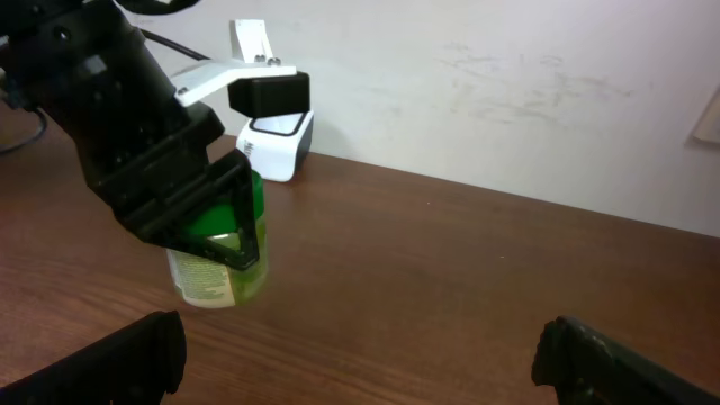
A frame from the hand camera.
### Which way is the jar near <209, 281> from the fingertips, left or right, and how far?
Left 9.8 centimetres.

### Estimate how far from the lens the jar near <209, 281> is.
24.2 centimetres.

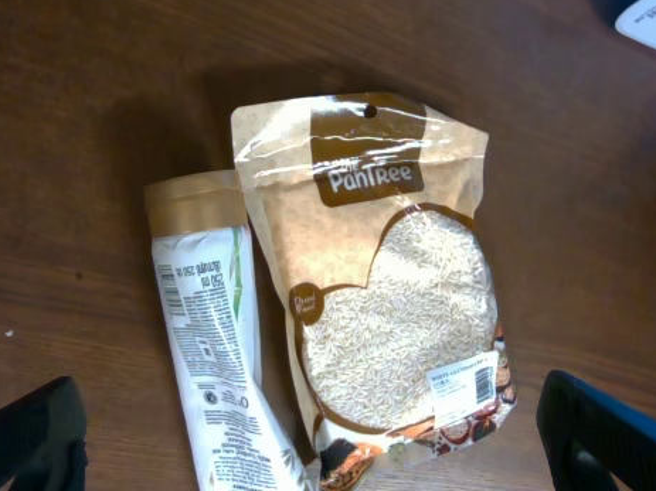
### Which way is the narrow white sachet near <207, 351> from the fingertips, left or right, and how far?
Left 5.0 centimetres.

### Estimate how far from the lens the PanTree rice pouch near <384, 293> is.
27.4 centimetres.

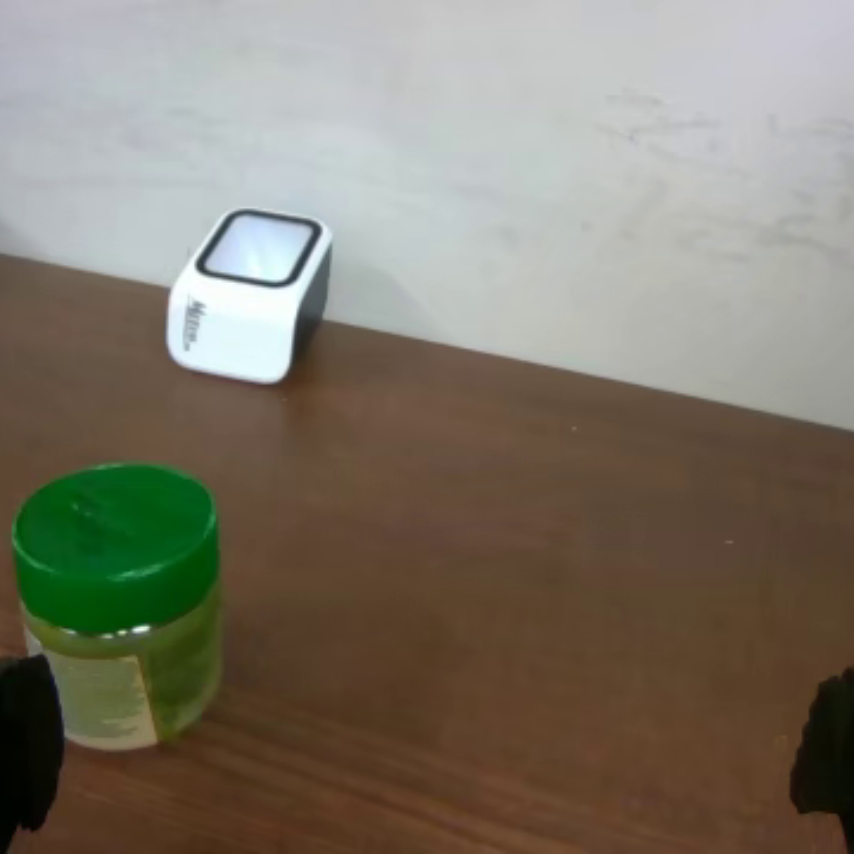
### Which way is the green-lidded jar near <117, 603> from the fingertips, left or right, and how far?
Left 9.6 centimetres.

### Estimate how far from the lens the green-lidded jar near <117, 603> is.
24.0 centimetres.

